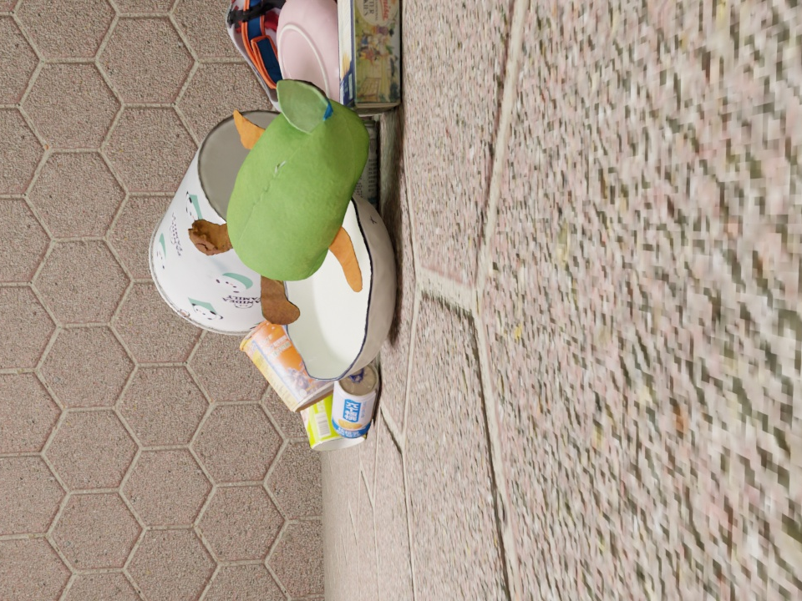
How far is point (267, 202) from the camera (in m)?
0.684
